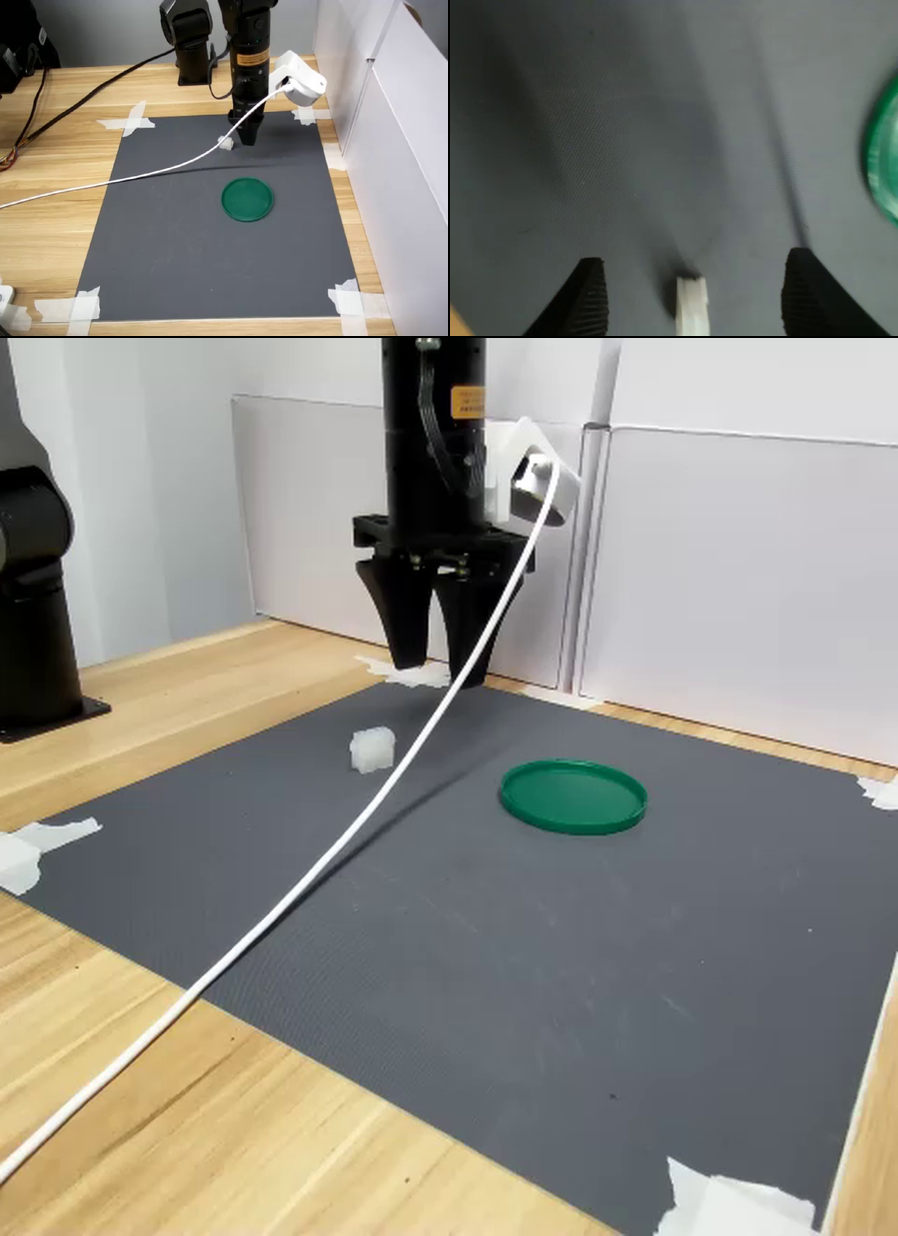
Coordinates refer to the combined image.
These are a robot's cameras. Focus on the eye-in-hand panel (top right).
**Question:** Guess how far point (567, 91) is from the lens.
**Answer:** 135 mm.

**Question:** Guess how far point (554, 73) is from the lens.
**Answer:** 133 mm.

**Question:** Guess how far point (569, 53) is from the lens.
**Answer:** 135 mm.

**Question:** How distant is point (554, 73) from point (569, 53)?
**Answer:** 31 mm.

